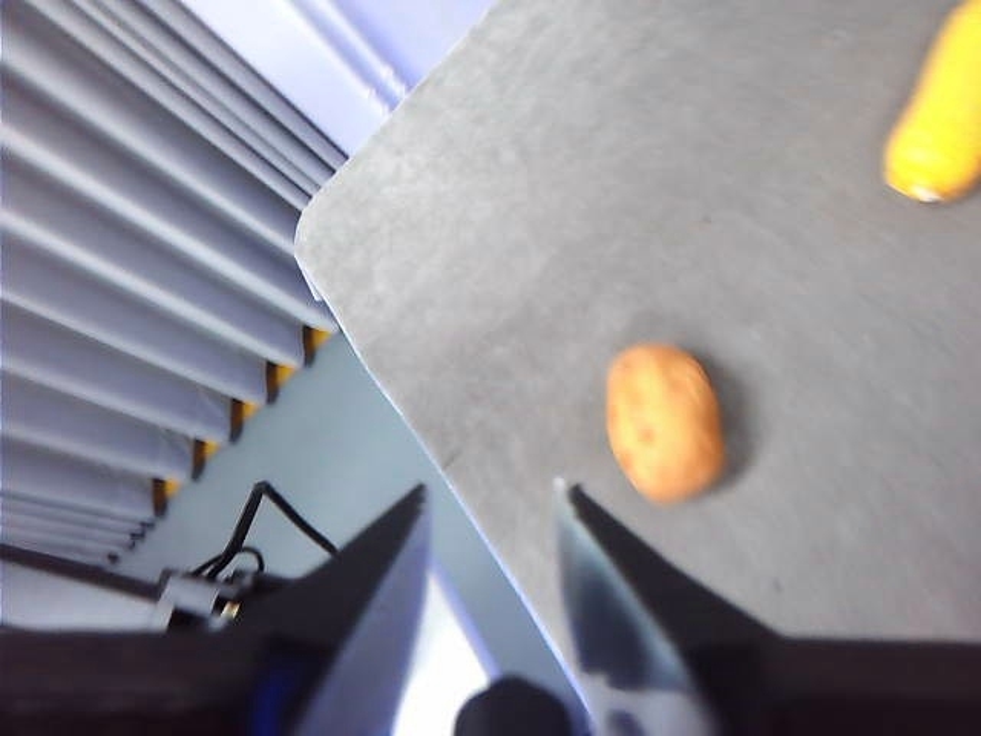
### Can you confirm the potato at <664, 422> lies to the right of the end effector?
yes

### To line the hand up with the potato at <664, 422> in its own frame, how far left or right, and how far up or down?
Go 0.087 m to the right and 0.090 m down.

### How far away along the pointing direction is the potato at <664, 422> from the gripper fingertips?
0.218 m from the fingertips.

